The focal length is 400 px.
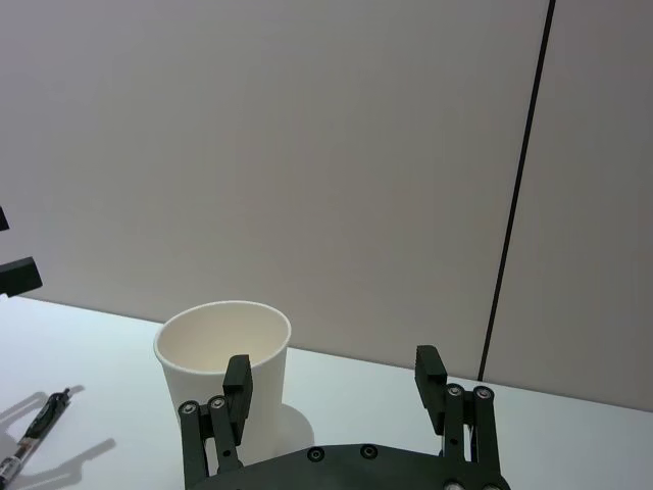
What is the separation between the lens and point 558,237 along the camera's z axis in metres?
0.336

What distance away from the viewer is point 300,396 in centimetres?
39.4

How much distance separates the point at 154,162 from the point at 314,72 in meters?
0.197

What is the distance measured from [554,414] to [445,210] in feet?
0.731

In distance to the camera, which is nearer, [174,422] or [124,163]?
[174,422]

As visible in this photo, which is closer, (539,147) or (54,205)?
(539,147)

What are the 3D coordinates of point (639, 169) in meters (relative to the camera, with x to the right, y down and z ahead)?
(0.237, -0.057, 0.299)

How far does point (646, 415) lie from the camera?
0.377 meters

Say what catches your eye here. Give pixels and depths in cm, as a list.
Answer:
- black pen (36, 430): 33.0 cm
- cup (205, 352): 31.4 cm

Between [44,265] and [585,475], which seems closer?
[585,475]

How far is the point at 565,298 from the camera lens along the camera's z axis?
35.5 centimetres

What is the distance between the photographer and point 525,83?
298mm

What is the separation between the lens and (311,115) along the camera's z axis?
1.162 feet

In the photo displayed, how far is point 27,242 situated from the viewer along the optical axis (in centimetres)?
51.7

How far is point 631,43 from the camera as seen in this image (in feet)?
0.889

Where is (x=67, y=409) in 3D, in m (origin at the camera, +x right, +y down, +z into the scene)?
(-0.236, 0.152, 0.367)

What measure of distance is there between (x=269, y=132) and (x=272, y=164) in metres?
0.030

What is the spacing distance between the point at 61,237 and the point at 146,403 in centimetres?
25.6
